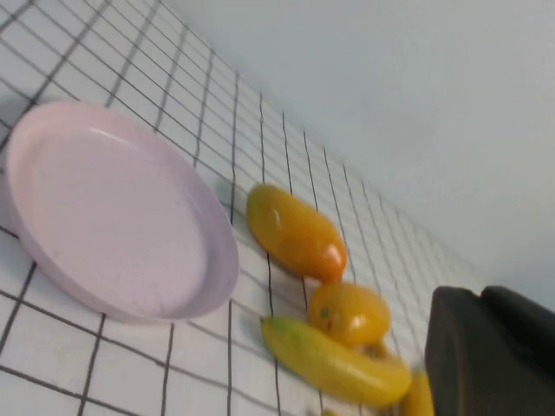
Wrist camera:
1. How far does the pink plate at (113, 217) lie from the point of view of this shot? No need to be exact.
0.37 meters.
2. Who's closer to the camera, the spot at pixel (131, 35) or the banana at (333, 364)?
The banana at (333, 364).
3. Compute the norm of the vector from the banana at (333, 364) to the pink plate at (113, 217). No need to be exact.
0.19 meters.
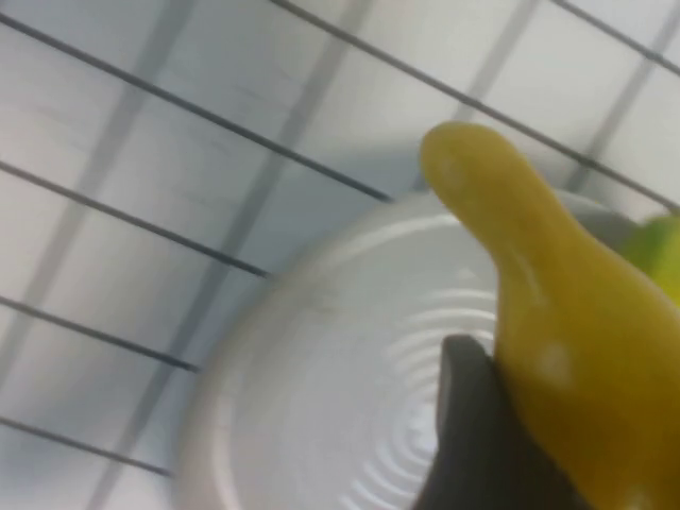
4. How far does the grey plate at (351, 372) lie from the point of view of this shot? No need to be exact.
0.23 meters.
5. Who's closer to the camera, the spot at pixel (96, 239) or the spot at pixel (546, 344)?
The spot at pixel (546, 344).
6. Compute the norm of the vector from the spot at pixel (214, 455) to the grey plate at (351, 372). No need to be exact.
0.06 meters.
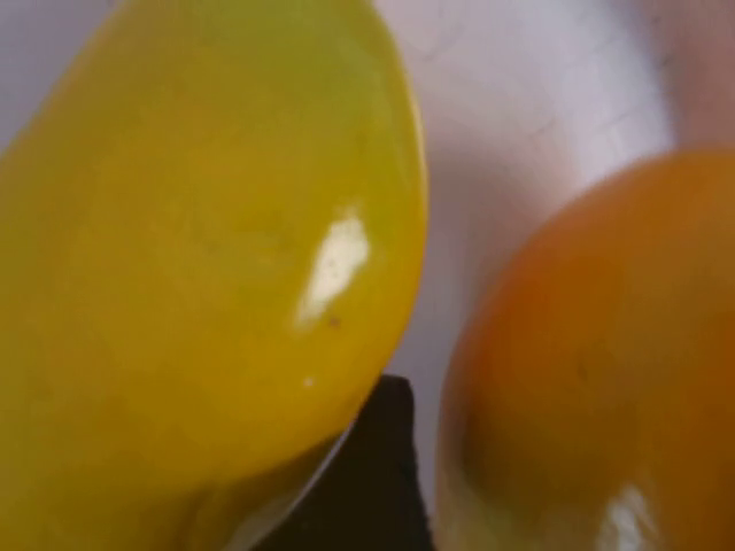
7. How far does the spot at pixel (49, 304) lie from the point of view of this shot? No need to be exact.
0.08 meters.
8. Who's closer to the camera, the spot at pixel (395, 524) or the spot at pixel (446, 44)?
The spot at pixel (395, 524).
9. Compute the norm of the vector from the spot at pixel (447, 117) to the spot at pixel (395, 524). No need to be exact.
0.09 meters.
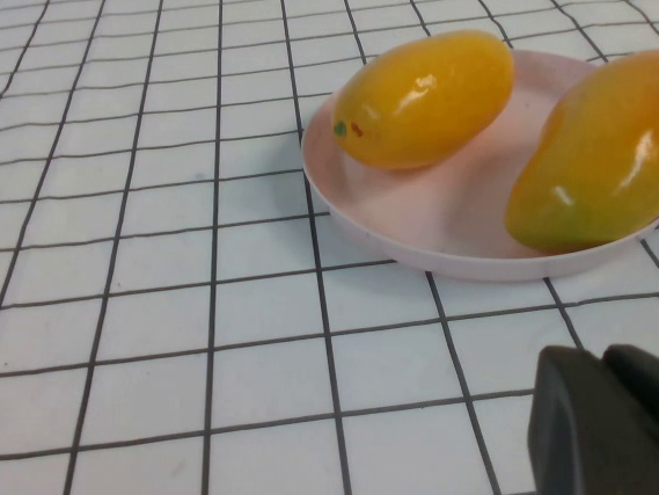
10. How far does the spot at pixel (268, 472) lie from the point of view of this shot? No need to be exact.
0.24 meters.
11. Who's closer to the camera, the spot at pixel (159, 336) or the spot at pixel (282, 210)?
The spot at pixel (159, 336).
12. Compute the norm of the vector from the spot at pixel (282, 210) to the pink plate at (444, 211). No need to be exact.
0.08 meters.
